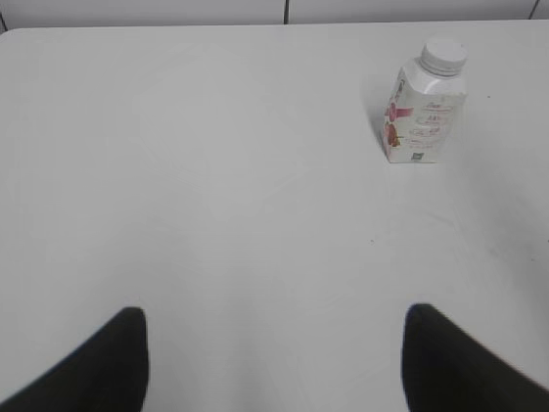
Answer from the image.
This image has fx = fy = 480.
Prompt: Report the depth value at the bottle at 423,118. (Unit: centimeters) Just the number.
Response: 46.6

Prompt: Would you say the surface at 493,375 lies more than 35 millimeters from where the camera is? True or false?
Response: True

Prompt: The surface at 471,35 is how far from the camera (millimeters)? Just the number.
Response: 702

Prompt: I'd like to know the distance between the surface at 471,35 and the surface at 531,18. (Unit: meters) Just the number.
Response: 0.129

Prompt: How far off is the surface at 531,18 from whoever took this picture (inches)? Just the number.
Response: 29.5

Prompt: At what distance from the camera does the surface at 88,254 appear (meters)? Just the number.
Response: 0.419

